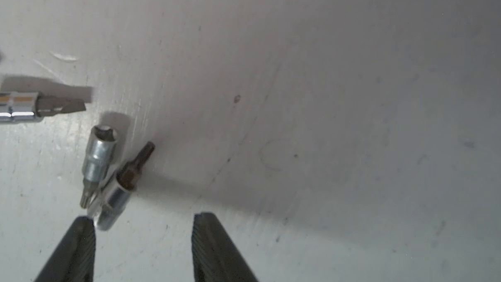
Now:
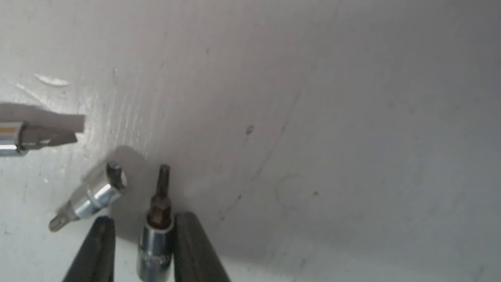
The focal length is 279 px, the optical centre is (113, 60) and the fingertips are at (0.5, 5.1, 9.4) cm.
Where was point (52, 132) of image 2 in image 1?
[64, 101]
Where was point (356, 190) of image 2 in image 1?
[332, 152]
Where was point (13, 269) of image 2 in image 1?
[27, 229]
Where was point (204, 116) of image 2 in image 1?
[196, 87]
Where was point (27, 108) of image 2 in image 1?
[42, 81]
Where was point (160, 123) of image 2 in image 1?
[158, 94]
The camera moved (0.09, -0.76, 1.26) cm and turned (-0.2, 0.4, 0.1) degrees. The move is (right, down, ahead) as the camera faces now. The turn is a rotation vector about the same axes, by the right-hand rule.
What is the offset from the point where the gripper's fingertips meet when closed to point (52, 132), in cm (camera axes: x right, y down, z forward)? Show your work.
Match in image 1: (64, 101)
Lens distortion: small
Without the rotation = (64, 101) rotated by (0.2, -0.4, -0.1) degrees = (62, 100)
Shift in y = 100 - 132 = -32 px
Pixels from centre = 100 - 60 = 40 px
Depth = (focal length · move down - pixels from centre · move ahead) / shift = (279 · (-0.76) - 40 · 1.26) / (-32) = (-212.04 - 50.4) / (-32) = -262.44 / (-32) = 8.2 cm
Right of the camera = (x - centre x) · depth / focal length = (52 - 113) · 8.2 / 279 = -1.8 cm
Down from the camera = (y - centre y) · depth / focal length = (132 - 60) · 8.2 / 279 = 2.1 cm
Offset = (right, down, depth) - fingertips = (-1.8, 2.1, 8.2) - (0.5, 5.1, 9.4) = (-2.3, -3.0, -1.2) cm
Would closing now pinch that exact spot? no
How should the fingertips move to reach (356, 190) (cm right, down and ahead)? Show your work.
Match in image 1: (332, 152)
Lens distortion: small
Without the rotation = (332, 152) rotated by (0.2, -0.4, -0.1) degrees = (329, 150)
Shift in y = 150 - 190 = -40 px
Pixels from centre = 150 - 60 = 90 px
Depth = (focal length · move down - pixels from centre · move ahead) / shift = (279 · (-0.76) - 90 · 1.26) / (-40) = (-212.04 - 113.4) / (-40) = -325.44 / (-40) = 8.1 cm
Right of the camera ≈ 7.1 cm
Down from the camera ≈ 3.5 cm
Offset = (right, down, depth) - fingertips = (7.1, 3.5, 8.1) - (0.5, 5.1, 9.4) = (6.6, -1.6, -1.3) cm
Would closing now pinch that exact spot? no
